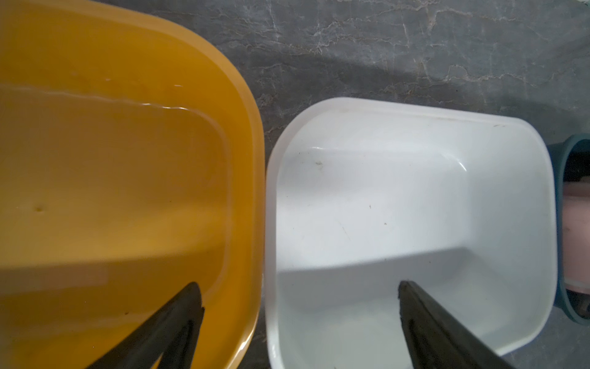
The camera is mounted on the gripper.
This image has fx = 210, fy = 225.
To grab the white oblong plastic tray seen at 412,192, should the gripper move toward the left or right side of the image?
Right
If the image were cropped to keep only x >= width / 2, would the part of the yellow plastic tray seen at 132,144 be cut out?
Yes
